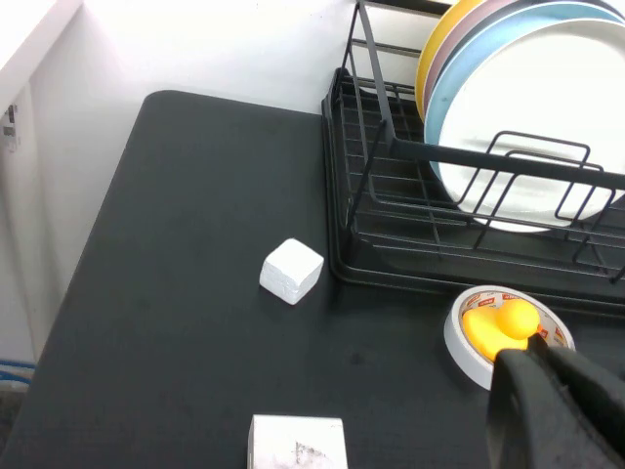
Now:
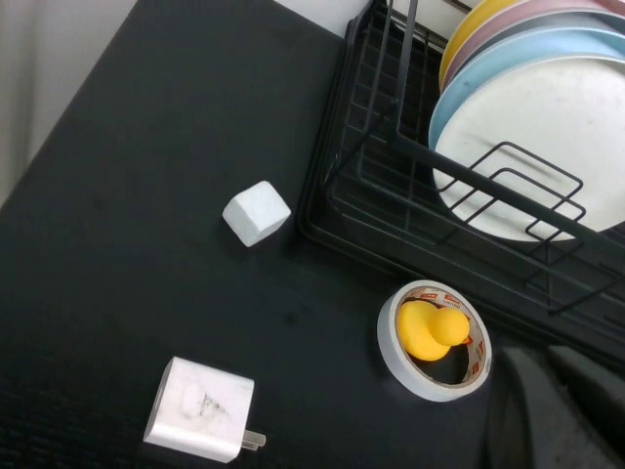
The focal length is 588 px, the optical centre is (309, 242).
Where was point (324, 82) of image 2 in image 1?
[316, 151]
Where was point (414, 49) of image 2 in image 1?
[387, 102]
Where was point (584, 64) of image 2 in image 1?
[544, 38]
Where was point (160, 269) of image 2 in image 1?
[215, 346]
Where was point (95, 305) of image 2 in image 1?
[162, 394]
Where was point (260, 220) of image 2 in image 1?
[296, 274]
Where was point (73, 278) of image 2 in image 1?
[135, 376]
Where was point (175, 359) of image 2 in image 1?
[255, 416]
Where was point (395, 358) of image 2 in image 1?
[477, 365]
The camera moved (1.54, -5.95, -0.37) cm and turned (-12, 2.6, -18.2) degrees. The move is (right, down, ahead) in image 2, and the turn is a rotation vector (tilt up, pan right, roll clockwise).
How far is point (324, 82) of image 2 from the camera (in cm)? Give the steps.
Same point in image 1: (316, 151)
Lens distortion: small
With the camera's turn undone = (316, 151) rotated by (12, -2.6, 18.2) degrees = (339, 24)
Parallax in y = 24 − 82 = -58 px
Pixels from centre = 24 − 242 = -218 px
Depth = (focal length × move down − pixels from centre × move ahead) ÷ parallax = (588 × (-5.95) − (-218) × (-0.37)) ÷ (-58) = (-3498.6 − 80.66) ÷ (-58) = -3579.26 ÷ (-58) = 61.7 cm
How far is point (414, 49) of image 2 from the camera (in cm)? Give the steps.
Same point in image 1: (387, 102)
Lens distortion: small
With the camera's turn undone = (387, 102) rotated by (12, -2.6, 18.2) degrees = (427, -3)
Parallax in y = -3 − 49 = -52 px
Pixels from centre = -3 − 242 = -245 px
Depth = (focal length × move down − pixels from centre × move ahead) ÷ parallax = (588 × (-5.95) − (-245) × (-0.37)) ÷ (-52) = (-3498.6 − 90.65) ÷ (-52) = -3589.25 ÷ (-52) = 69.0 cm
